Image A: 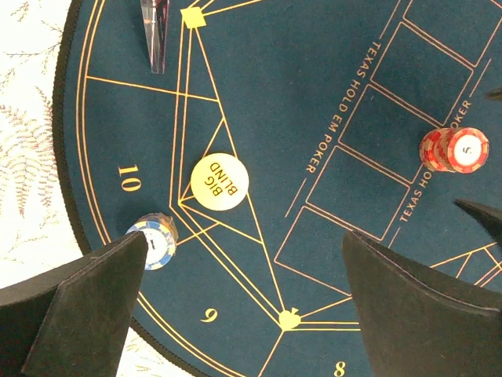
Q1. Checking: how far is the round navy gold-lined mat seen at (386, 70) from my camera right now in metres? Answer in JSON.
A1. {"estimate_m": 0.310}

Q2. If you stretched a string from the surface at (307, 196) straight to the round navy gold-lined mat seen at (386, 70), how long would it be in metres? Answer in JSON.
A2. {"estimate_m": 0.136}

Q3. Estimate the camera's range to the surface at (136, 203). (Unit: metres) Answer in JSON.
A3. {"estimate_m": 0.293}

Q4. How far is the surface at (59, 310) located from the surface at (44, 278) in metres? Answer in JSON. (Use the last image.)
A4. {"estimate_m": 0.014}

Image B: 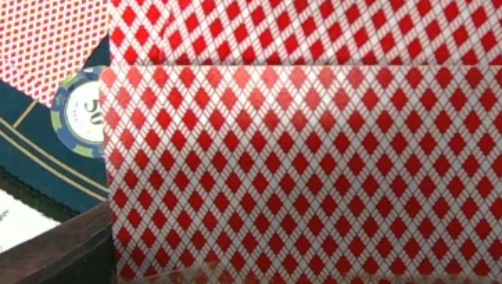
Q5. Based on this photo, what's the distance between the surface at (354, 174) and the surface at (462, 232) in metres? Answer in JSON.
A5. {"estimate_m": 0.018}

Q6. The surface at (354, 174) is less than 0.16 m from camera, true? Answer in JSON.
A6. {"estimate": true}

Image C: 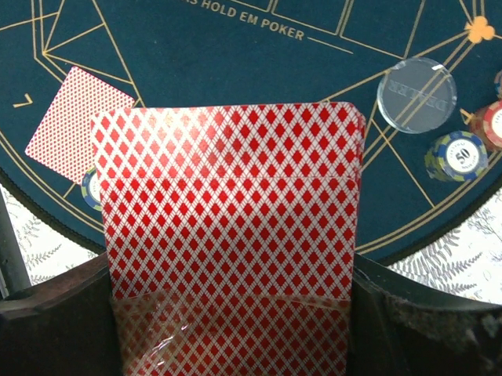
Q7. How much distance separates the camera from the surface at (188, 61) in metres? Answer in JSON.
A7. {"estimate_m": 0.292}

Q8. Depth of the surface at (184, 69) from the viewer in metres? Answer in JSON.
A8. {"estimate_m": 0.292}

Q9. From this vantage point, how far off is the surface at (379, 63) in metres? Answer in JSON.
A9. {"estimate_m": 0.301}

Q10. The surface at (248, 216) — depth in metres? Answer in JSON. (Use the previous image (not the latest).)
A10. {"estimate_m": 0.090}

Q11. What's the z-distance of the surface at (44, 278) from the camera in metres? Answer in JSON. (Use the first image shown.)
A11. {"estimate_m": 0.089}

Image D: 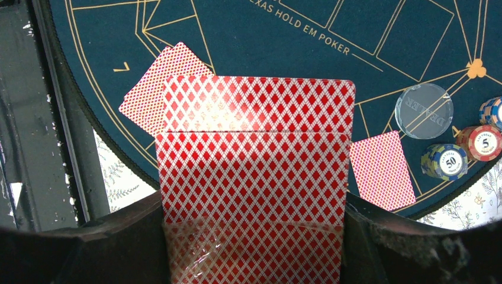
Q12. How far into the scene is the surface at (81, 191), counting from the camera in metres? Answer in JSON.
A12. {"estimate_m": 0.285}

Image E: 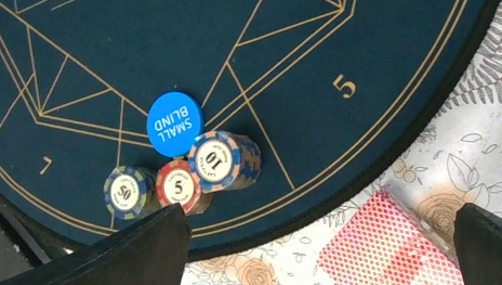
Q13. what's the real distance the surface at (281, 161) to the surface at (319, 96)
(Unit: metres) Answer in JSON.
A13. {"estimate_m": 0.053}

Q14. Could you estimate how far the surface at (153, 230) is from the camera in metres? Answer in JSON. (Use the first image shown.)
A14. {"estimate_m": 0.265}

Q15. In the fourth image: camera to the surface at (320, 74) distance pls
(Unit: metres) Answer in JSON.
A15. {"estimate_m": 0.286}

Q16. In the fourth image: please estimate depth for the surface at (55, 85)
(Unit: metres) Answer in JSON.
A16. {"estimate_m": 0.281}

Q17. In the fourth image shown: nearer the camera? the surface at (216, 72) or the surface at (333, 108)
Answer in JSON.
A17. {"estimate": "surface at (333, 108)"}

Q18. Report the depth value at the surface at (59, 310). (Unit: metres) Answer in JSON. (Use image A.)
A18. {"estimate_m": 0.080}

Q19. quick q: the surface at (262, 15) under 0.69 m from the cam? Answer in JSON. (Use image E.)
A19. {"estimate": true}

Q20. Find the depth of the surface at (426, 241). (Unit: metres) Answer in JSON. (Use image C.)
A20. {"estimate_m": 0.297}

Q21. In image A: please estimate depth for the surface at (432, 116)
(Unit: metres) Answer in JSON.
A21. {"estimate_m": 0.322}

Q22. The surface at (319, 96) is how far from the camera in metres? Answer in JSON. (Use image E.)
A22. {"estimate_m": 0.323}

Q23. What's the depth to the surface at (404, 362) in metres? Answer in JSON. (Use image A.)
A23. {"estimate_m": 0.090}

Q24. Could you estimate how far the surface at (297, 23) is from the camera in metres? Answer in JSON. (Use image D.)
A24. {"estimate_m": 0.284}

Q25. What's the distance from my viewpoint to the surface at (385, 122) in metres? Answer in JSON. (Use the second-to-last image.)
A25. {"estimate_m": 0.292}

